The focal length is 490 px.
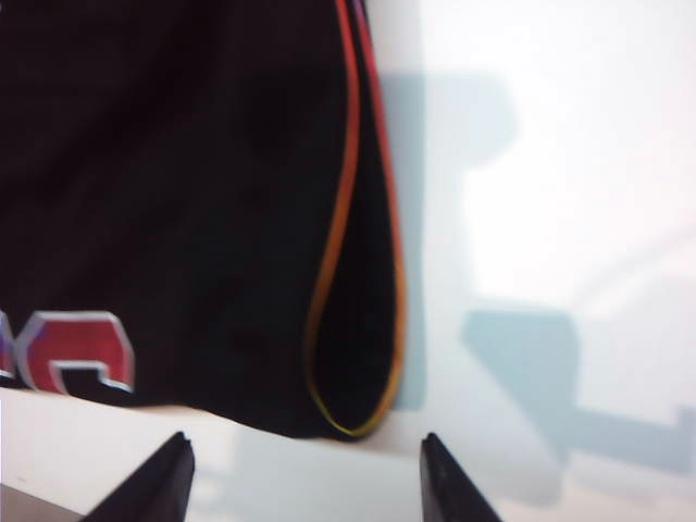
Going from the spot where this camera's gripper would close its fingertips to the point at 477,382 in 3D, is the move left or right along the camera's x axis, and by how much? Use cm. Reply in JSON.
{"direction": "right", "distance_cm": 5.0}

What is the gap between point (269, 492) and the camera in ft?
0.690

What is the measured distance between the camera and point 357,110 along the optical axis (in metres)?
0.162

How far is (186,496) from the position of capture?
95 mm

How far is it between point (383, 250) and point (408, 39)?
0.070 metres

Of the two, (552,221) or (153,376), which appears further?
(153,376)

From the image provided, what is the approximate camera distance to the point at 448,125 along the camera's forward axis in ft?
0.529

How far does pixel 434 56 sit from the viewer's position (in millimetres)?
161

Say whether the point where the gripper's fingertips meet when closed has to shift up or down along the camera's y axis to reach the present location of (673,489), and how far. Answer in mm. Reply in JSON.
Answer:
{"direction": "down", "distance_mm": 30}

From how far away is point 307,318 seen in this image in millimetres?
177

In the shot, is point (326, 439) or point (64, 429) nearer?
point (326, 439)

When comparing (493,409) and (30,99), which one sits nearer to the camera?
(493,409)

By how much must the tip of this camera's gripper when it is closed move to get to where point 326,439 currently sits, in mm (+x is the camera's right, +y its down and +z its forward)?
(-2, 32, 94)

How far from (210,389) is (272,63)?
127 mm

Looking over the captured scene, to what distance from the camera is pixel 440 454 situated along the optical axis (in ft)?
0.297

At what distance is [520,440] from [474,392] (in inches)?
0.81

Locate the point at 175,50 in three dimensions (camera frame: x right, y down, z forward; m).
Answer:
(-0.069, -0.081, 0.192)

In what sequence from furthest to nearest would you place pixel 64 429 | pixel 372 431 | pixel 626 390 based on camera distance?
pixel 64 429, pixel 372 431, pixel 626 390

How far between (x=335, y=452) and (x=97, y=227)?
143 millimetres

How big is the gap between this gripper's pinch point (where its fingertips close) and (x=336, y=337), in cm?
8.2

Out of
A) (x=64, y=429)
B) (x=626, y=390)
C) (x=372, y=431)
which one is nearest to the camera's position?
(x=626, y=390)

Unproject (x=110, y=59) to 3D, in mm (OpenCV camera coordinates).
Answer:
(-101, -83, 206)

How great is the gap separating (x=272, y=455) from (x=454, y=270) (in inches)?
4.39

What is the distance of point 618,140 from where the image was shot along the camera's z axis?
5.56 inches

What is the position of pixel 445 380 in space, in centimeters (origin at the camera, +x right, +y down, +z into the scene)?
(3.1, 4.2, 17.0)

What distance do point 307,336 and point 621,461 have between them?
0.107 meters

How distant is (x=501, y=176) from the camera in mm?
156
